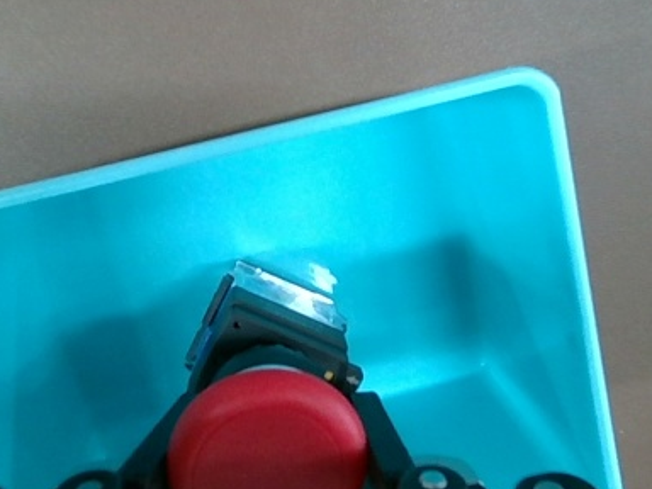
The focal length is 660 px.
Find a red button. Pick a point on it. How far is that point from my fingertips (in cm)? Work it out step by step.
Where the fingertips would meet: pixel (279, 427), depth ≈ 16.4 cm
Red button: pixel (269, 450), depth ≈ 12.7 cm
Ahead = object depth − fingertip depth = 12.7 − 16.4 = -3.7 cm
Right of the fingertips ≈ 0.0 cm
Down from the fingertips ≈ -0.9 cm
Distance = √(ahead² + right² + down²) = √((-3.7)² + 0.0² + (-0.9)²) = 3.8 cm
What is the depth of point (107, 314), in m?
0.203
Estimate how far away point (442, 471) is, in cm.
12.0
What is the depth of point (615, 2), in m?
0.194
